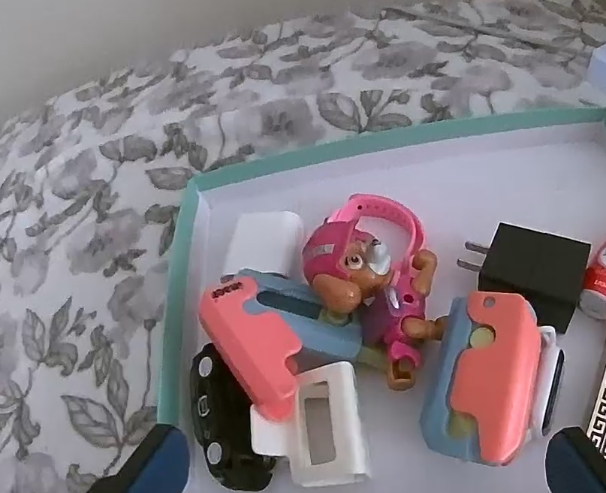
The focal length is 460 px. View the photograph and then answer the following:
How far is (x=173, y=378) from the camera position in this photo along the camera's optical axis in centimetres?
23.0

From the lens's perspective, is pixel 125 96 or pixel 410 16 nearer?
pixel 410 16

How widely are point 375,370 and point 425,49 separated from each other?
11.91 inches

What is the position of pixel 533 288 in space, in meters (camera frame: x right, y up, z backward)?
(0.107, -0.018, -0.197)

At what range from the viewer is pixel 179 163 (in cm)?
37.5

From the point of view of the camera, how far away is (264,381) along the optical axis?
0.189 m

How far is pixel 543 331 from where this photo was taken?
178 millimetres

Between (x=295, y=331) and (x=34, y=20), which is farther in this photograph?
(x=34, y=20)

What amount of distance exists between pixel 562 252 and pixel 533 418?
0.088 m

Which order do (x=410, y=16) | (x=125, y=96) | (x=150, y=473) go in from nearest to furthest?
(x=150, y=473) < (x=410, y=16) < (x=125, y=96)

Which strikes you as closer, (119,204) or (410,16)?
(119,204)

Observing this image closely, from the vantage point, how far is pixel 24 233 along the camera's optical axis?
1.279ft

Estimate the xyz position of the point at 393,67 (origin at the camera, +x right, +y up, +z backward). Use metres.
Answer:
(0.075, 0.159, -0.380)

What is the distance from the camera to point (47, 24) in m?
0.512

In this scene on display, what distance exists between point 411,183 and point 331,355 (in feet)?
0.434

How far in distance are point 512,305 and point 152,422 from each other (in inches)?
7.90

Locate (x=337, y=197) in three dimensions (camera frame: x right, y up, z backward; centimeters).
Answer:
(2.2, 3.2, -29.8)

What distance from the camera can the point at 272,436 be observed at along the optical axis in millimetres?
189

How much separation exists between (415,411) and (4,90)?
0.713 m

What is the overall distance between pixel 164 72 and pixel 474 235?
0.401 meters

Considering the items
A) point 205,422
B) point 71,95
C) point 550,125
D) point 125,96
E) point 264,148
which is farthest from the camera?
point 71,95

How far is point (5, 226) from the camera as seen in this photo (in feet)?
1.312

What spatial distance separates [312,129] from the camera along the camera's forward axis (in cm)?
35.2
